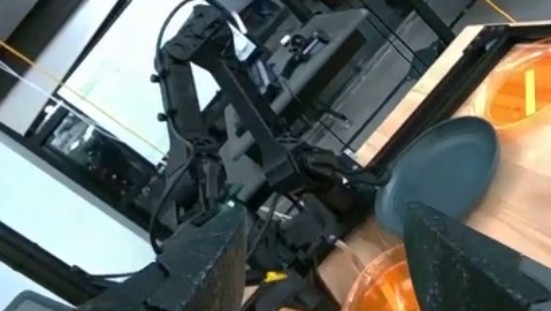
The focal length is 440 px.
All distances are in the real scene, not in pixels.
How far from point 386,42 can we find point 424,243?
3762 millimetres

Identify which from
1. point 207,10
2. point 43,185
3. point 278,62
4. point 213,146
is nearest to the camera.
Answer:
point 213,146

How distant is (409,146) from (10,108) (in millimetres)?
3677

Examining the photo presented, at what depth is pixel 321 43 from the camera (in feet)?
3.392

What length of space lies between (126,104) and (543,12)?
9.572 feet

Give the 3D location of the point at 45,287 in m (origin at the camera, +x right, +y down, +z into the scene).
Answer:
(-0.341, 0.195, 0.654)

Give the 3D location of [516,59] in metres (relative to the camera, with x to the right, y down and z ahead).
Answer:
(0.363, -0.144, 0.640)

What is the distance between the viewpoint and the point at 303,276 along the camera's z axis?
55.1 cm

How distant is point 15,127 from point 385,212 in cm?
370.3

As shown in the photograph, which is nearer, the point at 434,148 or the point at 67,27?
the point at 434,148

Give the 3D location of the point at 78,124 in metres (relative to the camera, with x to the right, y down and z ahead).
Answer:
(-1.578, -0.249, 3.521)

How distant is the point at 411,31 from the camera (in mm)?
3542

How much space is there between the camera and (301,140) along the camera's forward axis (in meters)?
0.667

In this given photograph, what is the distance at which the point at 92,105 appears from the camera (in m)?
3.470

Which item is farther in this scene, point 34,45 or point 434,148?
point 34,45

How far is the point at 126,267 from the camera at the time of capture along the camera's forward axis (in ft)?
12.046

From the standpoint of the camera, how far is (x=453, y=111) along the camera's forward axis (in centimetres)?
68.8

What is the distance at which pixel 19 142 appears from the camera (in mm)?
3569

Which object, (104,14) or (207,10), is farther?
(104,14)

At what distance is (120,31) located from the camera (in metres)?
3.342

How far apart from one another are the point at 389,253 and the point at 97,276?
1.485 ft

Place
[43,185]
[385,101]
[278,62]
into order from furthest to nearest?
1. [43,185]
2. [385,101]
3. [278,62]

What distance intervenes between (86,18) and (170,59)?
3.204 meters
